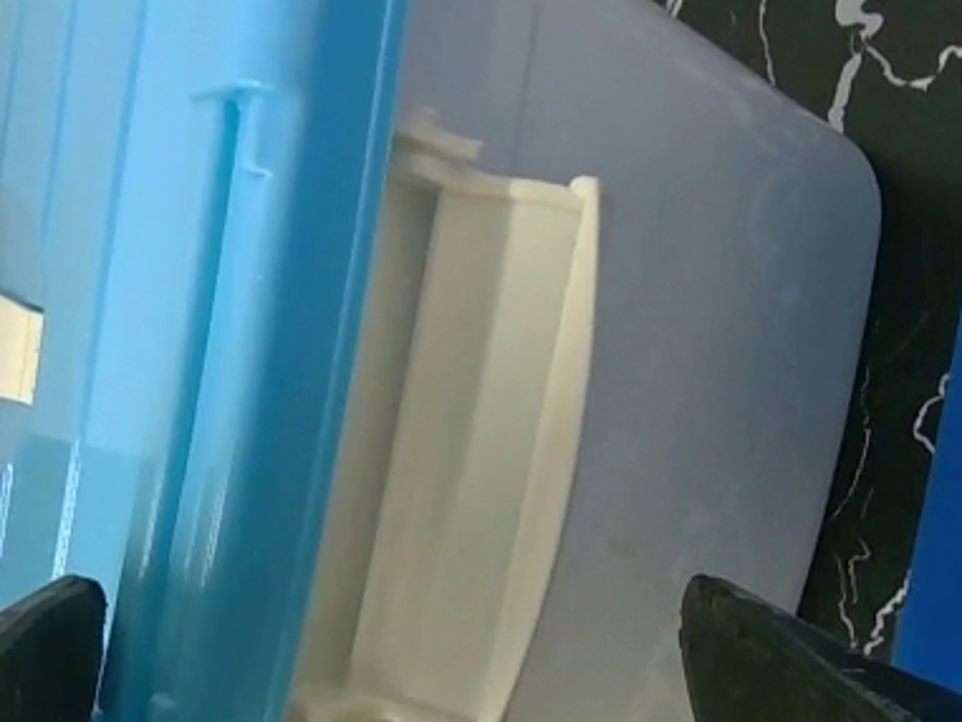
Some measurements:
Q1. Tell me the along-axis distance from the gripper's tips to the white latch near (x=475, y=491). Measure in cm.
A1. 1.6 cm.

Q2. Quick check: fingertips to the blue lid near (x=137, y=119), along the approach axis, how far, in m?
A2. It's 0.062 m.

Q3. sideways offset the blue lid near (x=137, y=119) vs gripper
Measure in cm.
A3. Something like 4.1 cm left.

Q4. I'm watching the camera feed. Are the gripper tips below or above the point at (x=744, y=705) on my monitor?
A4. The gripper tips appear above the point at (x=744, y=705) in the frame.

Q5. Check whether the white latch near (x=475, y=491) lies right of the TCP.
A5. yep

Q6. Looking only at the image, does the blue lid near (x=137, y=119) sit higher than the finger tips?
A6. Yep.

